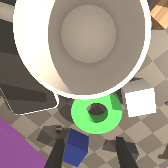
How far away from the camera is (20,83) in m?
0.193

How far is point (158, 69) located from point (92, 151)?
17.1cm

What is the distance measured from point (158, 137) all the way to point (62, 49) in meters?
0.204

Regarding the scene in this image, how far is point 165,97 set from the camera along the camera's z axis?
0.638ft

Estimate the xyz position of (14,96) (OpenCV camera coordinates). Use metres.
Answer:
(-0.098, 0.017, 0.201)

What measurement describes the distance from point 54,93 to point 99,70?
88 millimetres

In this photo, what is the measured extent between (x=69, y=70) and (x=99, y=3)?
76 millimetres

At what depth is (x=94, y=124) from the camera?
0.196m

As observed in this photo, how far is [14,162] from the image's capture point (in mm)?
254

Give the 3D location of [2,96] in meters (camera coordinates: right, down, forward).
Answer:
(-0.122, 0.019, 0.212)

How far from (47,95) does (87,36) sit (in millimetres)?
97

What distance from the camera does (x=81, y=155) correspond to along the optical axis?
0.198m

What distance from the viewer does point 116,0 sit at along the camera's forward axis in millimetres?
99

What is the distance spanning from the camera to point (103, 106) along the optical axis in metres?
0.206

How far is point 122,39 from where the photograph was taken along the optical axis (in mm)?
129

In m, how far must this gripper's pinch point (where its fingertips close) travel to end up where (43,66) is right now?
0.083

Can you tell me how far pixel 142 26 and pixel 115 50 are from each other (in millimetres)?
75

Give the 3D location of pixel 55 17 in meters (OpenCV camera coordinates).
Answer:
(-0.027, -0.063, 0.131)

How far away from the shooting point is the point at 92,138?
0.749 ft
